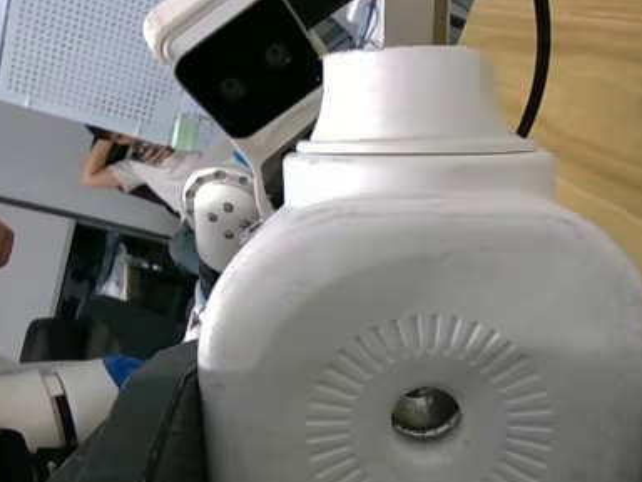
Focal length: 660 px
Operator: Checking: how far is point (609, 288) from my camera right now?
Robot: 7.2 cm
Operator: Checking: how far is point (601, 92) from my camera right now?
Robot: 46.3 cm
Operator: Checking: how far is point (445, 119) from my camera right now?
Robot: 8.2 cm
